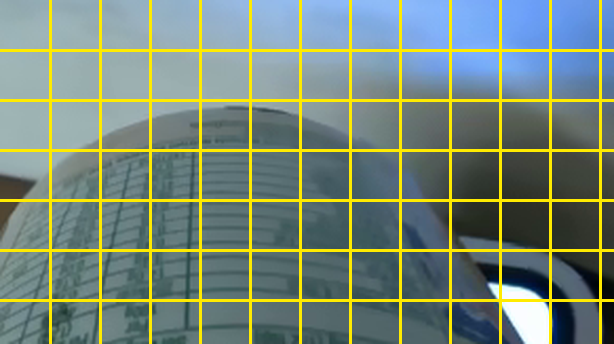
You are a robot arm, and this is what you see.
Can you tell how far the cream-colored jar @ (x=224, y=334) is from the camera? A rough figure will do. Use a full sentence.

The camera's distance to the cream-colored jar @ (x=224, y=334) comes out to 6 centimetres.

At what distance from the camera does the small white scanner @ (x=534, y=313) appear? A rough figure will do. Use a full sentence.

From the viewpoint of this photo, the small white scanner @ (x=534, y=313) is 21 centimetres away.

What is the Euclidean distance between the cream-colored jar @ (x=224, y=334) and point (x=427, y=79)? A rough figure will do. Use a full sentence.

From the cream-colored jar @ (x=224, y=334) to point (x=427, y=79) it is 17 centimetres.

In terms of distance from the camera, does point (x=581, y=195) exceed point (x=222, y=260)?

yes

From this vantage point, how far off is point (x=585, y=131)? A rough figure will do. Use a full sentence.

Along the camera's viewing axis, point (x=585, y=131) is 22 centimetres out.

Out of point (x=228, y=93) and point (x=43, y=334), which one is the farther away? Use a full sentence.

Between point (x=228, y=93) and point (x=43, y=334), the more distant from the lens is point (x=228, y=93).

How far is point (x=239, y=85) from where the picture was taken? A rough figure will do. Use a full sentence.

The distance between the lens and point (x=239, y=85) is 24 centimetres.

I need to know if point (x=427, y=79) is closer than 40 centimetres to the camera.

yes

